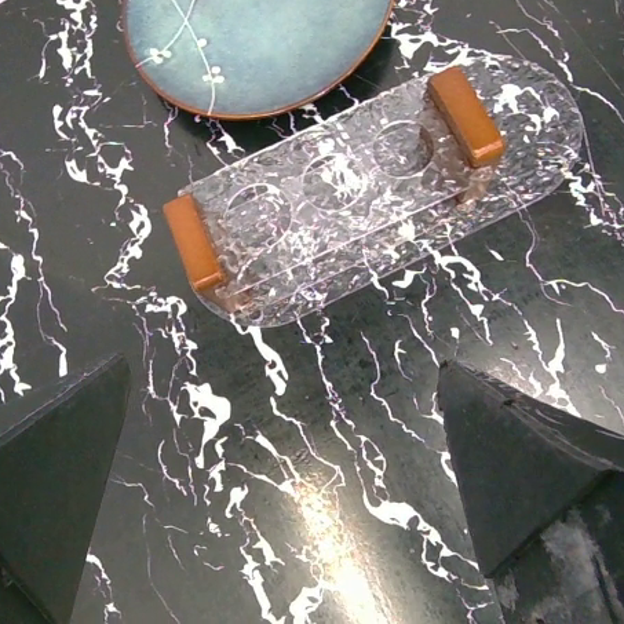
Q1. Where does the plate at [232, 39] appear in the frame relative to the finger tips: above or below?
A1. above

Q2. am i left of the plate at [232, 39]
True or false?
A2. false

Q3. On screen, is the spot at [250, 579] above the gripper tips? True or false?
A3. false

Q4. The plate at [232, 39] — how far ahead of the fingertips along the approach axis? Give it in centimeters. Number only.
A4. 34.5

